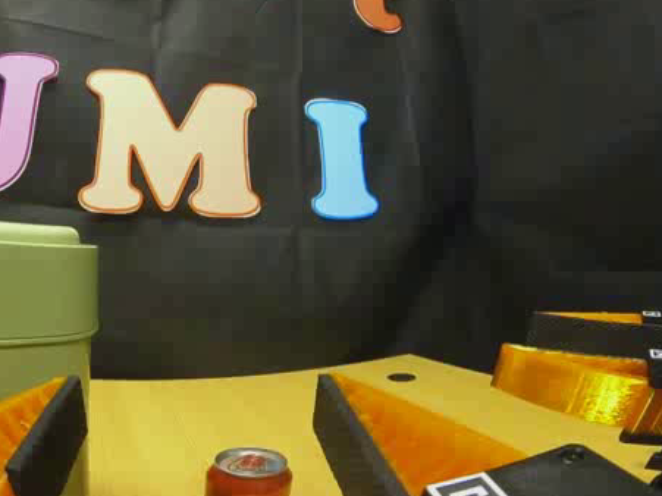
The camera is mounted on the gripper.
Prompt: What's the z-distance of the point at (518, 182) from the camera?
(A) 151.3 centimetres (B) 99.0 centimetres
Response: B

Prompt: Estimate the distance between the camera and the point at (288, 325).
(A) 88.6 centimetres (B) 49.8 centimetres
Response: A

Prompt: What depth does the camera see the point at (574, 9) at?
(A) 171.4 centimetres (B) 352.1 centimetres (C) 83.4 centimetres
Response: C

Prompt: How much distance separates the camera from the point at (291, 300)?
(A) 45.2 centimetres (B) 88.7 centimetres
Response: B

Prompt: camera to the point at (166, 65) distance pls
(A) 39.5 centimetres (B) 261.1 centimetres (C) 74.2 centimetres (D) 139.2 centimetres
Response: C

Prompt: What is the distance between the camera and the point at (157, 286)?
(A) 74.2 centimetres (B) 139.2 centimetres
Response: A

